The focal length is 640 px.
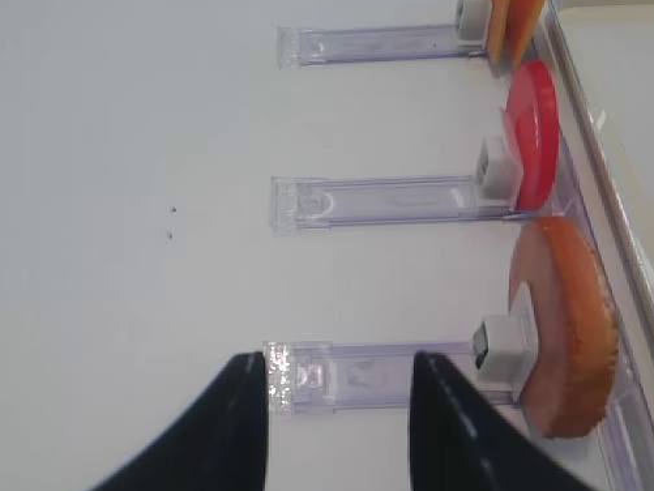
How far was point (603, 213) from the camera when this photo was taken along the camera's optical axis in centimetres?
38.3

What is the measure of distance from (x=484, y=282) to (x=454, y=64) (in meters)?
0.184

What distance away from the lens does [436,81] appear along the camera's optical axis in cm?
45.3

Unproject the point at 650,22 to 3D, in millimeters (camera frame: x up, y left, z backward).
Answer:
(165, -240, -471)

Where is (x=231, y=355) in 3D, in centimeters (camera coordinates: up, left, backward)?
(-5.9, 5.1, -34.4)

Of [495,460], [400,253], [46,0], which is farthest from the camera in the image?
[46,0]

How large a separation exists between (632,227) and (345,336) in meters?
0.180

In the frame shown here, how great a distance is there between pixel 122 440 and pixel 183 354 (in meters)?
0.051

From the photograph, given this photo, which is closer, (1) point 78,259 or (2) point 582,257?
(2) point 582,257

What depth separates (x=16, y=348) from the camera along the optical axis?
35.5 cm

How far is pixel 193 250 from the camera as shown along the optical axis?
384 millimetres

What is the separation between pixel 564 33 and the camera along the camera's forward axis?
0.456 meters

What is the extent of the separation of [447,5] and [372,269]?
0.817ft

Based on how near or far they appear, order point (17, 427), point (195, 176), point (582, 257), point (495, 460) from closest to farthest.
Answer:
point (495, 460) → point (582, 257) → point (17, 427) → point (195, 176)

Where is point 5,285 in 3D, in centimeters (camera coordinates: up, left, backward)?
(-2.3, 18.7, -37.8)

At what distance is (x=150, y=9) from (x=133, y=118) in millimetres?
125

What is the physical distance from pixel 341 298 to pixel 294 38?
0.760ft

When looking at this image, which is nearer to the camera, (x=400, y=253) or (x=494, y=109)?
(x=400, y=253)

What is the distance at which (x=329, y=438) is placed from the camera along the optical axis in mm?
317

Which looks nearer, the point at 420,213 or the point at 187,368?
the point at 187,368

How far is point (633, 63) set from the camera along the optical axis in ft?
1.474

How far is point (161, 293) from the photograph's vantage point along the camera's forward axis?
0.369 metres

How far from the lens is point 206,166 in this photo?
42.1 cm
